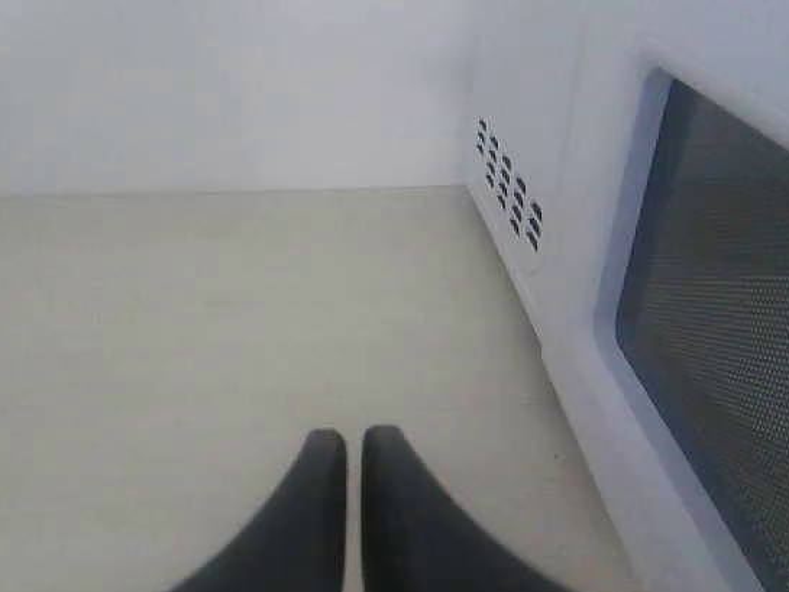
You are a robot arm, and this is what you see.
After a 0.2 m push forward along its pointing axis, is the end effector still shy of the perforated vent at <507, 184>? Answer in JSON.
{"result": true}
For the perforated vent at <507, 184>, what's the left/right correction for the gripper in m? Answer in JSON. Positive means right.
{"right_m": 0.098}
